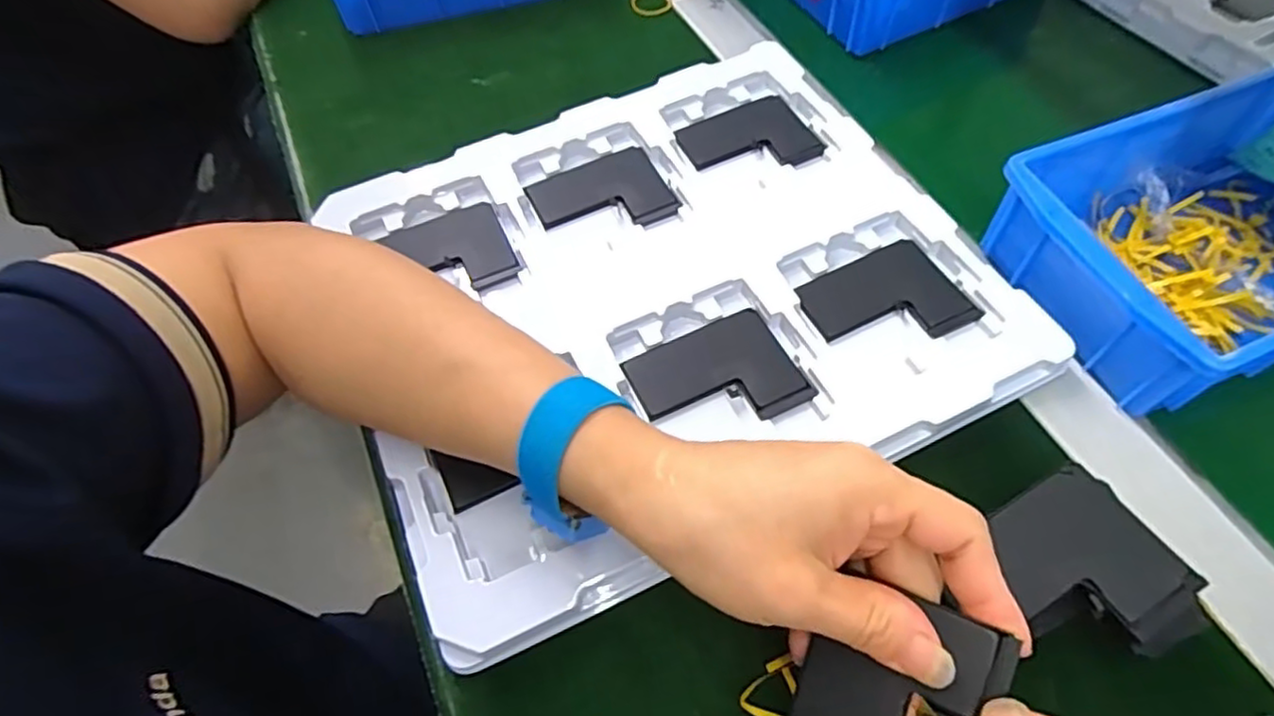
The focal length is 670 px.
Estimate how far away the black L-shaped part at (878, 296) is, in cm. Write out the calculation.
Edge pixels: (795, 289), (983, 314)
Physical size ≈ 10.0 cm
Apparent size = √((983 - 795)² + (314 - 289)²) = 190 px
Depth = focal length × physical size / apparent size = 670 × 10.0 / 190 = 35.3 cm
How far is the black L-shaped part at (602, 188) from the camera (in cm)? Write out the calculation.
Edge pixels: (541, 222), (661, 177)
Physical size ≈ 7.7 cm
Apparent size = √((661 - 541)² + (222 - 177)²) = 128 px
Depth = focal length × physical size / apparent size = 670 × 7.7 / 128 = 40.3 cm
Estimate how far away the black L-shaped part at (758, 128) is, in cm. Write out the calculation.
Edge pixels: (692, 164), (803, 122)
Physical size ≈ 7.5 cm
Apparent size = √((803 - 692)² + (164 - 122)²) = 119 px
Depth = focal length × physical size / apparent size = 670 × 7.5 / 119 = 42.2 cm
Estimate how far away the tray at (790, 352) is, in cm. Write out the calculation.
Edge pixels: (432, 637), (1057, 323)
Physical size ≈ 37.8 cm
Apparent size = √((1057 - 432)² + (637 - 323)²) = 699 px
Depth = focal length × physical size / apparent size = 670 × 37.8 / 699 = 36.2 cm
